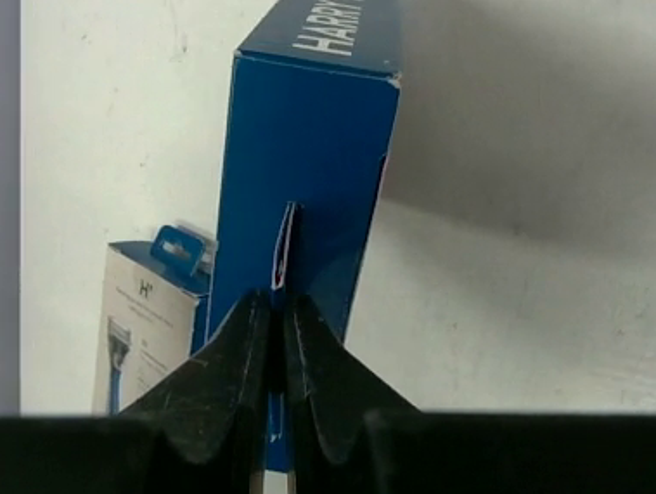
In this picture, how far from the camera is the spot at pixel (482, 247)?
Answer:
11.7 inches
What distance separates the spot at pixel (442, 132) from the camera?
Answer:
12.1 inches
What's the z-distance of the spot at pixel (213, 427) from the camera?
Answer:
3.0 inches
